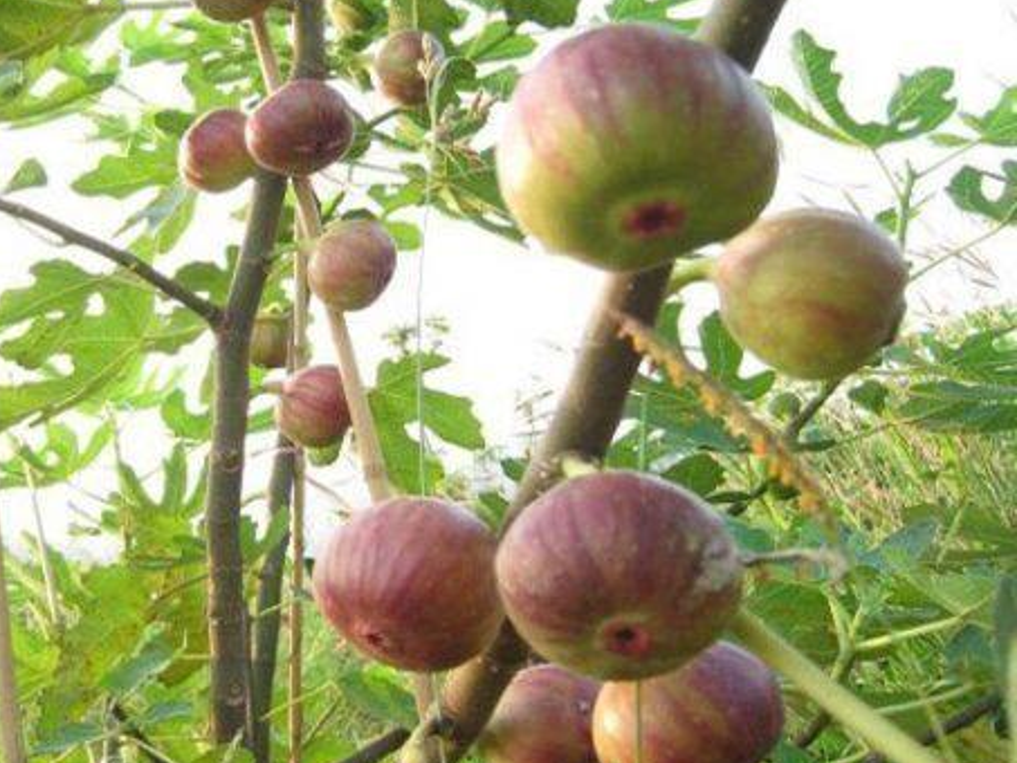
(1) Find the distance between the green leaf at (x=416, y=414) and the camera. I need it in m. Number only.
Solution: 0.827
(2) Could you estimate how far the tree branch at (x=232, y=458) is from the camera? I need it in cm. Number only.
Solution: 76.5
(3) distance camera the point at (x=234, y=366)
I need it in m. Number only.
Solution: 0.761
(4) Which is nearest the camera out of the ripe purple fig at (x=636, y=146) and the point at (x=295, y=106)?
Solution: ripe purple fig at (x=636, y=146)
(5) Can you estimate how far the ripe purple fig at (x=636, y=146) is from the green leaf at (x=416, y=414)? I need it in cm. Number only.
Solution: 37.8
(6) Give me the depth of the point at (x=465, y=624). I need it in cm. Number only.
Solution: 50.8
